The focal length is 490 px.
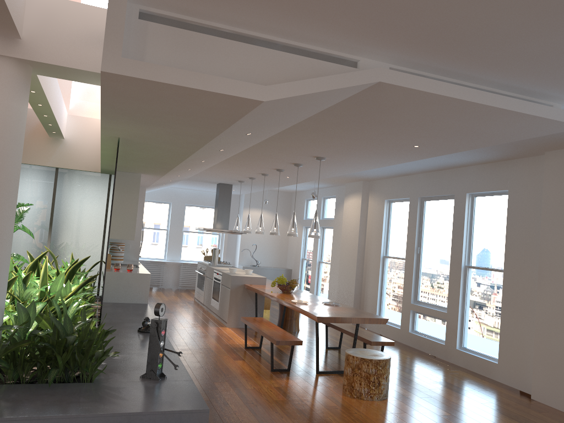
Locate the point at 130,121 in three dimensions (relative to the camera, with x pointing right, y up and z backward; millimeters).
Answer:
(-1130, 667, -3638)

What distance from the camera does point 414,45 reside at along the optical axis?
2.90 meters

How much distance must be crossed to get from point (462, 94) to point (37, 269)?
4708 mm

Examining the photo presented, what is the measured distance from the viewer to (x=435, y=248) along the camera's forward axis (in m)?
7.35

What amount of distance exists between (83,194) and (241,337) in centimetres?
327

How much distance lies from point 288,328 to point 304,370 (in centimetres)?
230

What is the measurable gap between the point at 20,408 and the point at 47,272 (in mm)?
1706

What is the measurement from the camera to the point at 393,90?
3197 millimetres

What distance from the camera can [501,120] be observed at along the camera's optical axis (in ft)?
12.1

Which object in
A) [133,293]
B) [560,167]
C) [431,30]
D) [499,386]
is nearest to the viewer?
[431,30]

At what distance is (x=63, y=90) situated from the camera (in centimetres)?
743

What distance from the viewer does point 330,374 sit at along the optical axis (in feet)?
18.2

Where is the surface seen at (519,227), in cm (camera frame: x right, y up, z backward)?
(283, -19, -582)

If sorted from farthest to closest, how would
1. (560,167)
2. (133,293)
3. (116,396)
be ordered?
(133,293)
(560,167)
(116,396)

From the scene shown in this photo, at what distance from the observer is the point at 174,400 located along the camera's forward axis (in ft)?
10.6

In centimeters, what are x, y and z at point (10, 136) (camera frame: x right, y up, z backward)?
(-187, 52, -336)

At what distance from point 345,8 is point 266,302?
26.6 ft

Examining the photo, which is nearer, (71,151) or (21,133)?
(21,133)

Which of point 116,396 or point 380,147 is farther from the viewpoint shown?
point 380,147

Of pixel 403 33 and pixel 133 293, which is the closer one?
pixel 403 33

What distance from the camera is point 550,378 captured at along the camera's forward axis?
5.10 meters

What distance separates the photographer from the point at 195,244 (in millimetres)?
12649

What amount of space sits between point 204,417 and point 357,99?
7.79 feet
